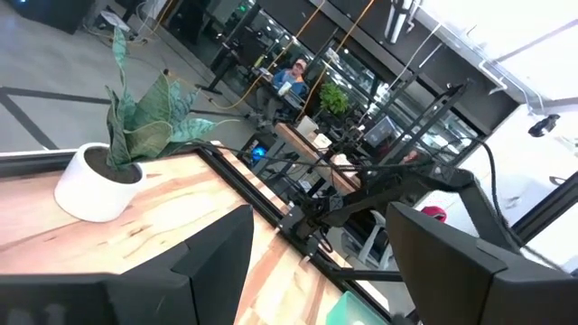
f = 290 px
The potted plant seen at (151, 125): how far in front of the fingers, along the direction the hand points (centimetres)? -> 24.1
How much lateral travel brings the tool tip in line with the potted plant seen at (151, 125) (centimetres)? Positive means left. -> 17.7
